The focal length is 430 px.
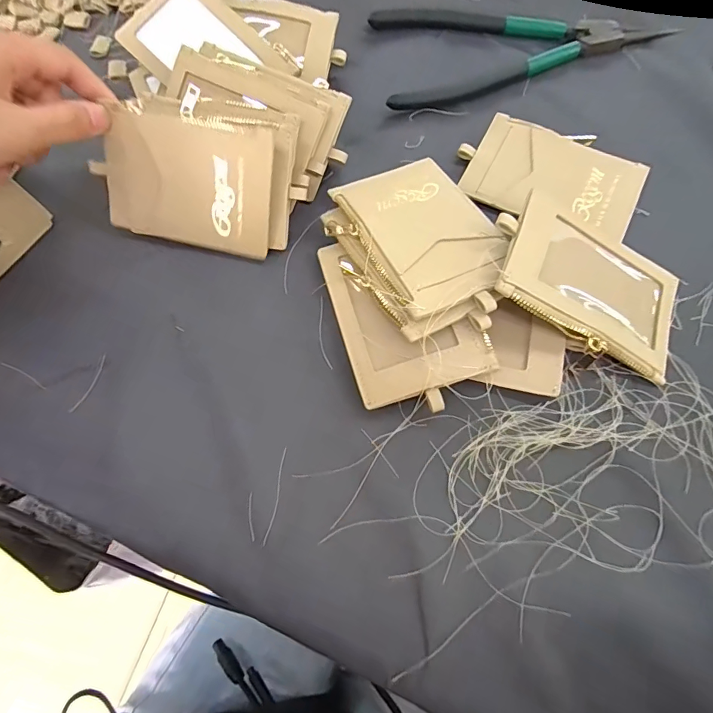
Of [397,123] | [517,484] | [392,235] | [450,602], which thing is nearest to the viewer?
[450,602]

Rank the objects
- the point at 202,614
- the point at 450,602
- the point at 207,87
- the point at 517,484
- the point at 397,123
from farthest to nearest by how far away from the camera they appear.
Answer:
the point at 202,614
the point at 397,123
the point at 207,87
the point at 517,484
the point at 450,602

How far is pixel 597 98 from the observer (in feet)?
1.074

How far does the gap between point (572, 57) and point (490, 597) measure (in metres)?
0.379

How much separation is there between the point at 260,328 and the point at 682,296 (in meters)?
0.256

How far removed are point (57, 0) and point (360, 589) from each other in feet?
1.796

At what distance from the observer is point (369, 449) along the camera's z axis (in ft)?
0.747

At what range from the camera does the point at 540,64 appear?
0.326 meters

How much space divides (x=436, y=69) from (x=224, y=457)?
12.95 inches

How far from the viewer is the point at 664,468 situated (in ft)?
0.724

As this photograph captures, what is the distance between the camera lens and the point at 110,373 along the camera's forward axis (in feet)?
0.826

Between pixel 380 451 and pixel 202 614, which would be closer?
pixel 380 451

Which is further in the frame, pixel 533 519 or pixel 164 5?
pixel 164 5

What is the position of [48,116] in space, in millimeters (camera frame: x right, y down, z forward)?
(-157, -122, 215)

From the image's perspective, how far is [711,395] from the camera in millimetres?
237

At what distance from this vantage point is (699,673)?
0.192m

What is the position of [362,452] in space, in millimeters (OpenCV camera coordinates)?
(3, 51, 228)

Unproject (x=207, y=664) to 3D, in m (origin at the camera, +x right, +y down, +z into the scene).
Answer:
(-0.121, 0.250, 0.349)

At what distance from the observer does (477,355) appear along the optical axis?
0.757 feet

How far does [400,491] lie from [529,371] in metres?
0.095

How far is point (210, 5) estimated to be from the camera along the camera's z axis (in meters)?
0.301

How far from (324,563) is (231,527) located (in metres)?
0.049
